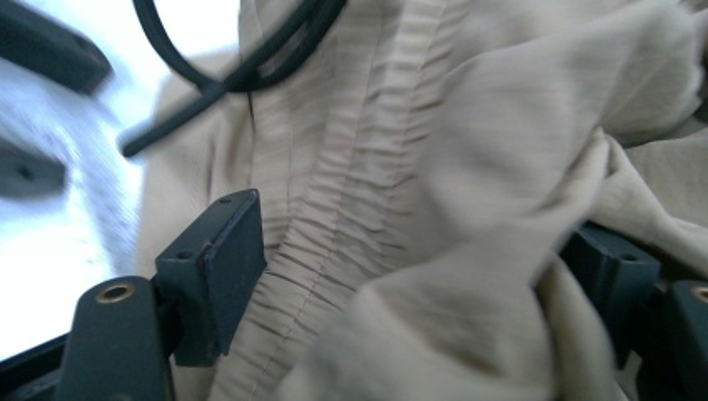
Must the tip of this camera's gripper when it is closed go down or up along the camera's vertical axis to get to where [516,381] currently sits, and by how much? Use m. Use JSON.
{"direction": "down", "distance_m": 0.024}

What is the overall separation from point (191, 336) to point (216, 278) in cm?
1.2

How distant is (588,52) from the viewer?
73mm

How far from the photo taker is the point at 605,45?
0.238 feet

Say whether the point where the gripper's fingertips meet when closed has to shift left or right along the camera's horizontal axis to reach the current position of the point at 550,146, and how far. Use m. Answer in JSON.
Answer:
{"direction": "right", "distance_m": 0.031}

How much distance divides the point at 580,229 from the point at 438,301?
3.4cm

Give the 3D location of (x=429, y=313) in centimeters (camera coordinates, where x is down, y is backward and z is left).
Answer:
(2.1, -6.7, -1.4)

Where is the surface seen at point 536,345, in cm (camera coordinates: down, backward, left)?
(2.5, -6.2, -3.2)

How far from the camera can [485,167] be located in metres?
0.076

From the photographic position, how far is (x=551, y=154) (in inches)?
2.86

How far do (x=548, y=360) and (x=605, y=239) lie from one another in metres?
0.026

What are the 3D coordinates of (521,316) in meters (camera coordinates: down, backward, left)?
(0.020, -0.063, -0.029)

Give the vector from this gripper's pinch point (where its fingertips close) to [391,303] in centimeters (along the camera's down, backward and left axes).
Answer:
(1.3, 4.3, 0.2)

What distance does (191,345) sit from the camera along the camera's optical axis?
0.229 ft

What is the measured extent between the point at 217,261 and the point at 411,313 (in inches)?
1.52

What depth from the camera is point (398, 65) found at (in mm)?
98

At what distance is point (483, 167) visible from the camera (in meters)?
0.076

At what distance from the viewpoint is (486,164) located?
0.076 m

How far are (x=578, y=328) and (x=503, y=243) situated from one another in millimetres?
19

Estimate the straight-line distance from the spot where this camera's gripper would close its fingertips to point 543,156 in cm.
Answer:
5.2

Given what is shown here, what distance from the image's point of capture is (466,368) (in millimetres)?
62
